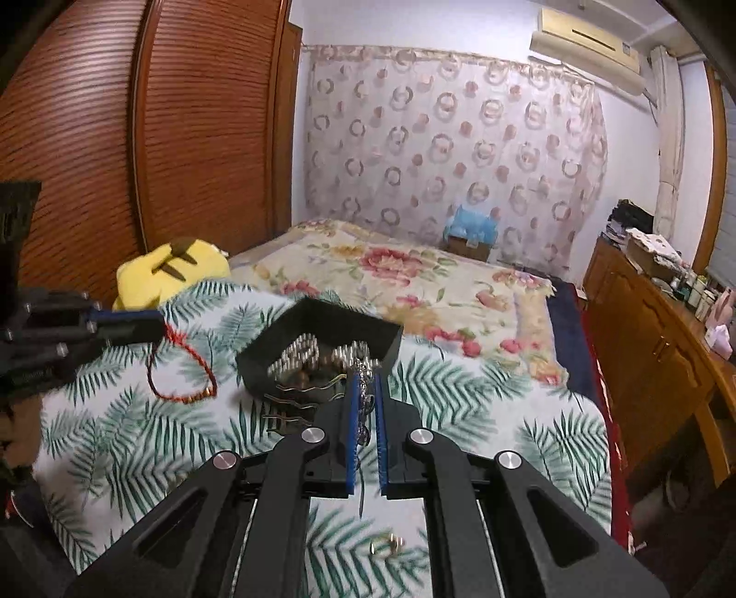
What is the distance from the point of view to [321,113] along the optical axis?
183.9cm

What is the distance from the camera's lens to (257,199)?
1231 millimetres

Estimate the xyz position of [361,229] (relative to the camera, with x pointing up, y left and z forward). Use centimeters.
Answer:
(43.8, 2.9, 149.2)

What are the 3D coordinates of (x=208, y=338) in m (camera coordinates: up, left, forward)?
(-0.038, 0.217, 0.343)

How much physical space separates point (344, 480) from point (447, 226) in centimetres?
214.7

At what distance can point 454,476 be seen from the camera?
62mm

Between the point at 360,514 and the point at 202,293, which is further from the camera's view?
the point at 202,293

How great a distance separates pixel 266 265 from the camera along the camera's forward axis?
1021 mm

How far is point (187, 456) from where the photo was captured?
0.205 meters

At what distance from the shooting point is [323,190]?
2191mm

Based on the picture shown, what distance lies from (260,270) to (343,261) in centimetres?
38.4

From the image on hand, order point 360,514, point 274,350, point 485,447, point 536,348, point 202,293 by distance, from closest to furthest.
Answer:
point 360,514, point 485,447, point 274,350, point 202,293, point 536,348

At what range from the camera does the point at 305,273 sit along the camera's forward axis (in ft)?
3.559

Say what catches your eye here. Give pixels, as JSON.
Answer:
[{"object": "silver chain", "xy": [366, 400]}]

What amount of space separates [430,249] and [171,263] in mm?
1159

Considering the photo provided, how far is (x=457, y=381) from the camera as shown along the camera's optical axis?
314mm

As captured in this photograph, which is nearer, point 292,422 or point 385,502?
point 385,502

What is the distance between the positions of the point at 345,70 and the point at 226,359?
2.284 m
